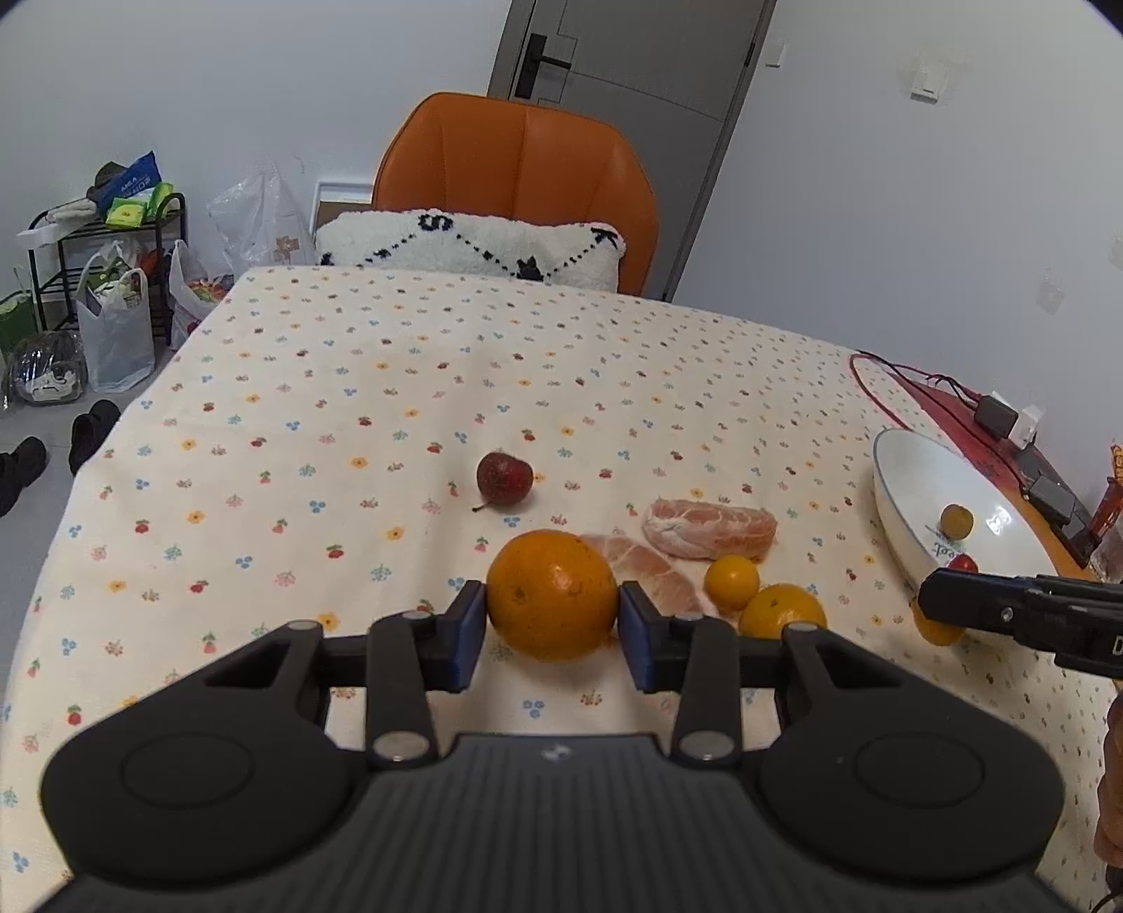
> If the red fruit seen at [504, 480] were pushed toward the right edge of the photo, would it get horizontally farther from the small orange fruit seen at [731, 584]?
no
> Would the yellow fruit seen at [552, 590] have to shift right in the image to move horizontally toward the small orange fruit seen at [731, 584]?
yes
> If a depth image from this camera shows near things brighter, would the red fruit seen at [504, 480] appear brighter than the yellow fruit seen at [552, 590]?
no
